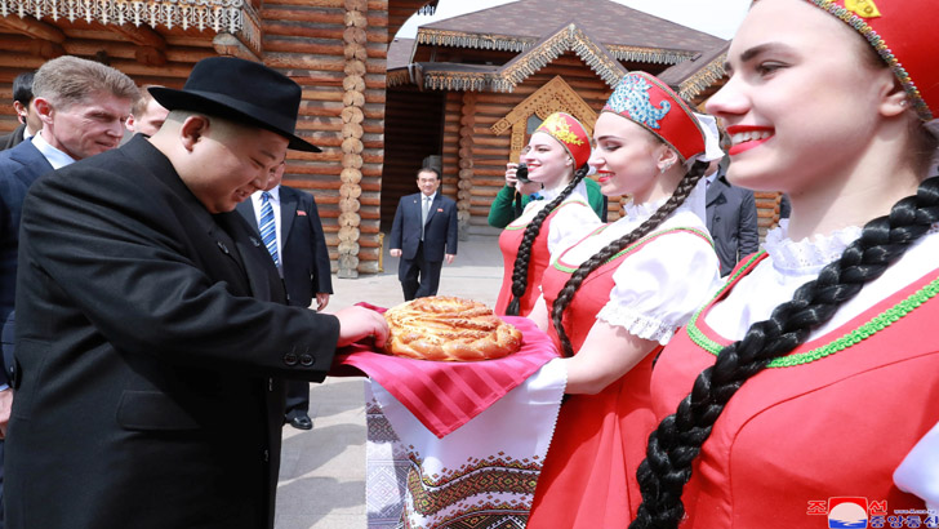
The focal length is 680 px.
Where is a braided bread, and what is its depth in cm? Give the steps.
Position in the image: (449, 330)
Edges: (388, 325), (520, 337)
Size in the image = sqrt((520 - 388)**2 + (337 - 325)**2) = 133 px
Actual size ~ 27.5 cm
Depth = focal length * actual size / size in the image = 680 * 27.5 / 133 = 140.6 cm
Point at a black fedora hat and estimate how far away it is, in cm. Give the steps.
Position in the image: (240, 96)
Edges: (150, 88), (319, 147)
Size in the image = sqrt((319 - 150)**2 + (147 - 88)**2) = 179 px
Actual size ~ 33.5 cm
Depth = focal length * actual size / size in the image = 680 * 33.5 / 179 = 127.3 cm
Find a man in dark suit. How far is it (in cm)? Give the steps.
Position in the image: (294, 262)
Edges: (281, 161), (310, 427)
Size in the image = sqrt((310 - 281)**2 + (427 - 161)**2) = 268 px
Actual size ~ 139.7 cm
Depth = focal length * actual size / size in the image = 680 * 139.7 / 268 = 354.5 cm
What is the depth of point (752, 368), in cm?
93.5
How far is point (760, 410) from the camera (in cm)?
89.8
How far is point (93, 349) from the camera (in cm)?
120.8
